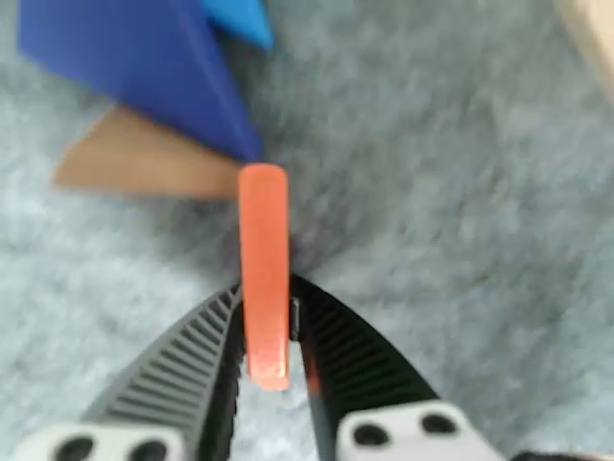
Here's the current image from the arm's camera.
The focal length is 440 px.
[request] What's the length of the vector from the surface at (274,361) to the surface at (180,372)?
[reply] 0.031 meters
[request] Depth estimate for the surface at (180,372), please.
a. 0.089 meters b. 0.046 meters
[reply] a. 0.089 meters
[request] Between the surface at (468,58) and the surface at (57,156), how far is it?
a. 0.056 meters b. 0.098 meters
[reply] b. 0.098 meters
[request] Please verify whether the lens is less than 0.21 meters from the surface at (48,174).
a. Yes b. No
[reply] a. Yes
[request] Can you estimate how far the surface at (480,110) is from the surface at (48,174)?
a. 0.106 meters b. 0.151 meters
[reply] a. 0.106 meters
